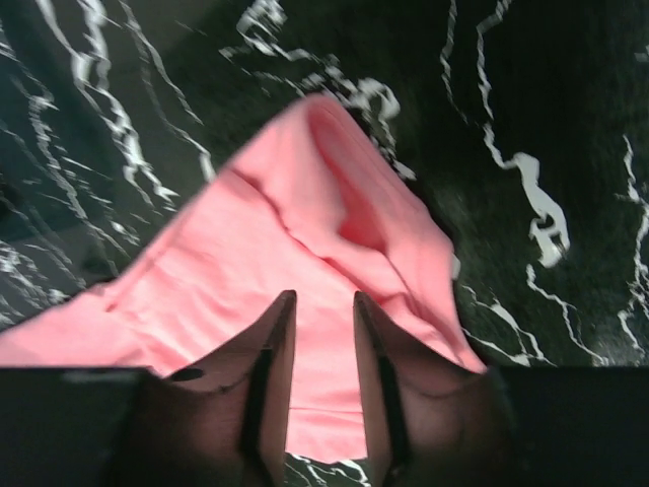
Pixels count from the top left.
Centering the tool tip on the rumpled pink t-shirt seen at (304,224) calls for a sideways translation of 0.009 m left.
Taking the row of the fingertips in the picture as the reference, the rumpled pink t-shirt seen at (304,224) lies above it.
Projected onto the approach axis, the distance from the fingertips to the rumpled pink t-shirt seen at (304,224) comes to 0.045 m.
